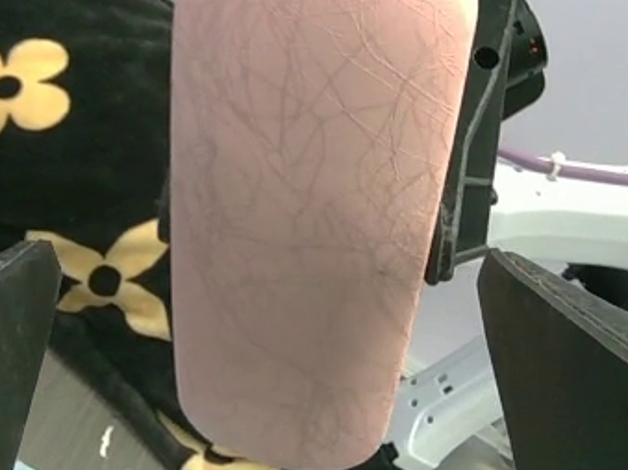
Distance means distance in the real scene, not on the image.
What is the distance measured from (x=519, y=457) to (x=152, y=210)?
52.2 centimetres

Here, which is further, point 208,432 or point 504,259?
point 208,432

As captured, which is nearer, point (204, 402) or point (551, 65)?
point (204, 402)

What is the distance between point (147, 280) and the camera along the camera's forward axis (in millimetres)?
631

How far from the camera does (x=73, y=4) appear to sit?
623 mm

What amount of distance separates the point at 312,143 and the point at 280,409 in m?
0.078

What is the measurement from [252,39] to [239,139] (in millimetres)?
21

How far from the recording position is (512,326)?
13.2cm

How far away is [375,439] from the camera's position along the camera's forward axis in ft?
0.660

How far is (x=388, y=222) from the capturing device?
15.2cm

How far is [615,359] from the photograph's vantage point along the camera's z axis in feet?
0.307

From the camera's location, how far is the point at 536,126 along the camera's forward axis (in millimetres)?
762

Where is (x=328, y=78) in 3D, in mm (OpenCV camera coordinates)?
(3, -30, 136)

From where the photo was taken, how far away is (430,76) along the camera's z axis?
5.36 inches

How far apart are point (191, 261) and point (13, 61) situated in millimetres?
507

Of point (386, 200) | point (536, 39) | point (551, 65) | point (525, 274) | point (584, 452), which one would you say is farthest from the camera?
point (551, 65)

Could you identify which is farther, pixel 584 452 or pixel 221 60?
pixel 221 60

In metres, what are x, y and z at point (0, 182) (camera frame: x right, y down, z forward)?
(-0.270, -0.045, 0.610)

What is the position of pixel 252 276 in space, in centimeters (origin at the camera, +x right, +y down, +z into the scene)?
(-1.4, 0.9, 16.5)

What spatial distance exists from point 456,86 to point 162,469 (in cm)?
57.1

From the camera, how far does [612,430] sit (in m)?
0.096

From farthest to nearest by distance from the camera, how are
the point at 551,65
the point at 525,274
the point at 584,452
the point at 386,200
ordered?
the point at 551,65
the point at 386,200
the point at 525,274
the point at 584,452

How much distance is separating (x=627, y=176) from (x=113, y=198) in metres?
0.397
